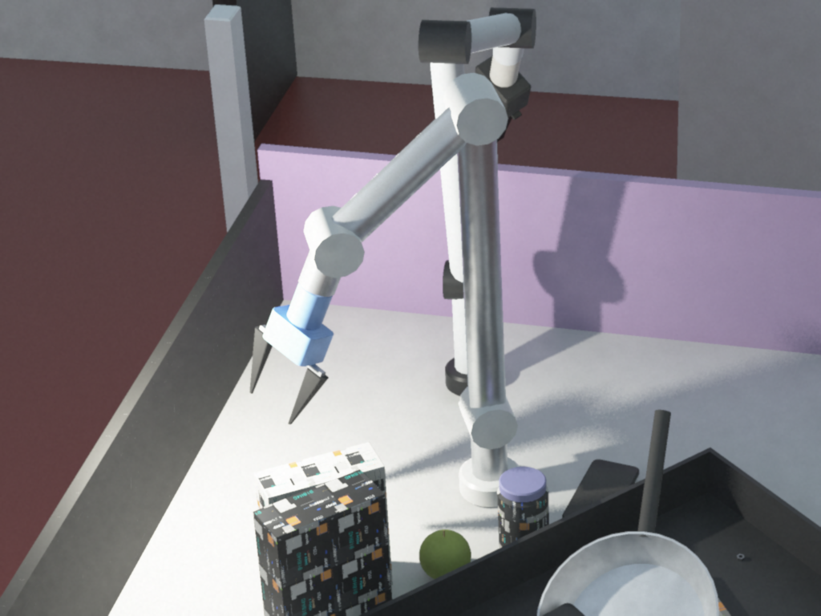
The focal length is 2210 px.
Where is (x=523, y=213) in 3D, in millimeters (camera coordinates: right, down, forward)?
(175, -146, 3432)

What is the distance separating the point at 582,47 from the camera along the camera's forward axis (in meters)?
5.598

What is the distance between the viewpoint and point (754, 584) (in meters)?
2.983

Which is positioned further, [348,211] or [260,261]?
[260,261]

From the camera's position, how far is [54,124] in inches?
223.22

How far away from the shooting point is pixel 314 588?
2857mm

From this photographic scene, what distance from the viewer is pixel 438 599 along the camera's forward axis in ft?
9.593

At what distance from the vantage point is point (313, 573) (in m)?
2.843

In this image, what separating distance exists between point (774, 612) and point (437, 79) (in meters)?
0.847

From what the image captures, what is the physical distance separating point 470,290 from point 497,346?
0.322 ft

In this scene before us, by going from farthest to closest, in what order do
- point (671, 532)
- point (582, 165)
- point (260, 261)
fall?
point (582, 165)
point (260, 261)
point (671, 532)

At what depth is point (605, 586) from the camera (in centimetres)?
288.8

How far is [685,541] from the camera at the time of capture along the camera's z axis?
3065mm

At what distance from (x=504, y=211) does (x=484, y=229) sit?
0.523m

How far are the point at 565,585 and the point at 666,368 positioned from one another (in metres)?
0.634

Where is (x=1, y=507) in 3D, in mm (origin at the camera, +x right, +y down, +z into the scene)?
(-804, 391, 4337)

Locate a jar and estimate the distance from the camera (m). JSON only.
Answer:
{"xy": [521, 504], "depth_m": 2.995}

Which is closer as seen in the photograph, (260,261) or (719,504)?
(719,504)
